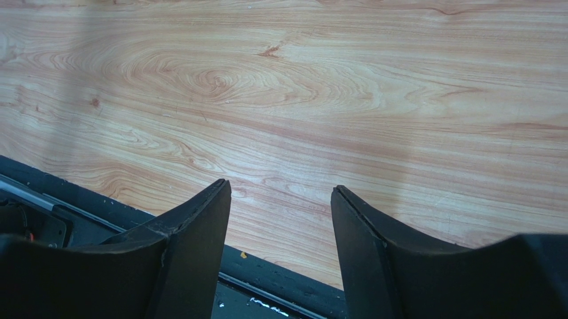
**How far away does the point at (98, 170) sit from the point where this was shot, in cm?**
I'd estimate 37.6 centimeters.

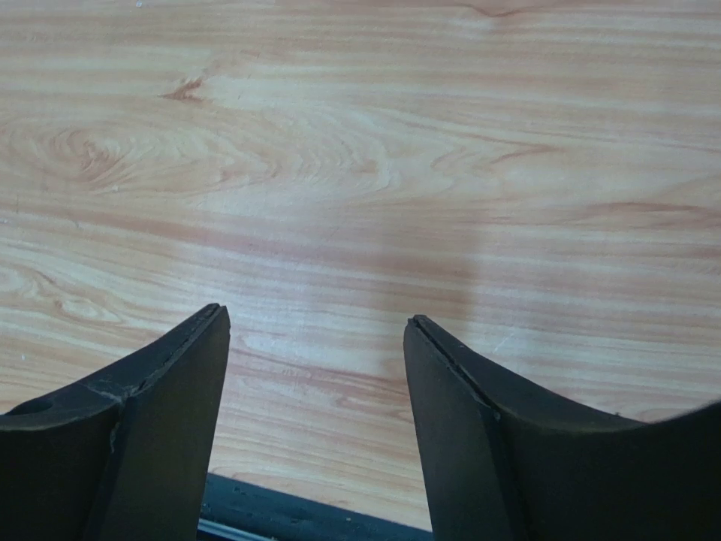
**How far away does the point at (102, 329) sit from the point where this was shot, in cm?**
I'd estimate 26.4 centimeters.

